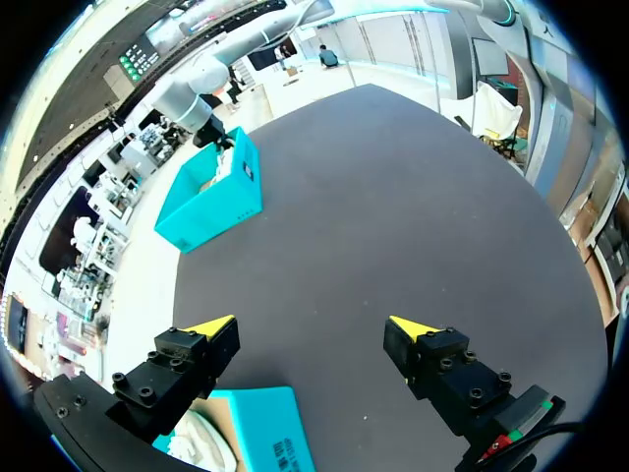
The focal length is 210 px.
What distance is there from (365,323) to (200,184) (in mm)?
821

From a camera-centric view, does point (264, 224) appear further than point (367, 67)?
No

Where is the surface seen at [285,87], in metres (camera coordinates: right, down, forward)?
(-0.752, -4.237, 4.564)

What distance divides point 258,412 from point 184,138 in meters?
7.950

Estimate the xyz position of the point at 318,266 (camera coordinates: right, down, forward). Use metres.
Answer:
(0.011, 0.048, 0.377)

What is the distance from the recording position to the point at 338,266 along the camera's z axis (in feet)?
1.188

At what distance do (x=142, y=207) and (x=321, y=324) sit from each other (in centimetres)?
579.0

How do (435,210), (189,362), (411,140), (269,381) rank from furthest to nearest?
(411,140)
(435,210)
(269,381)
(189,362)

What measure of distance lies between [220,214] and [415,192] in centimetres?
46.1

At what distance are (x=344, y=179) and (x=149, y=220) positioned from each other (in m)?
4.195

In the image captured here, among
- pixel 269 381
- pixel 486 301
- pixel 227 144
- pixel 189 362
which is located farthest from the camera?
pixel 227 144

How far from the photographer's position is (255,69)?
5161mm

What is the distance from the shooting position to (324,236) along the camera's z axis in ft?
1.339

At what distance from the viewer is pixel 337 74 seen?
3.833 m

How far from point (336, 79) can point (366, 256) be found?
190.60 inches

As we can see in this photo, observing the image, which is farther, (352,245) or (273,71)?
(273,71)

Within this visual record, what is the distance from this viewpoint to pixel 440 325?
9.60 inches

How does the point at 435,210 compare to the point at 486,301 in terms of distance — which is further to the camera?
the point at 435,210

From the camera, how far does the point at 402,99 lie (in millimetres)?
625

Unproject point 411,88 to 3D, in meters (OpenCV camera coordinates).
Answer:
(1.525, -2.364, 2.305)

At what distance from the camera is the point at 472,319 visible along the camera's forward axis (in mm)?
226

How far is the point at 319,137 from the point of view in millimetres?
634

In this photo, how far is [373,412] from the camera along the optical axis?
210 mm
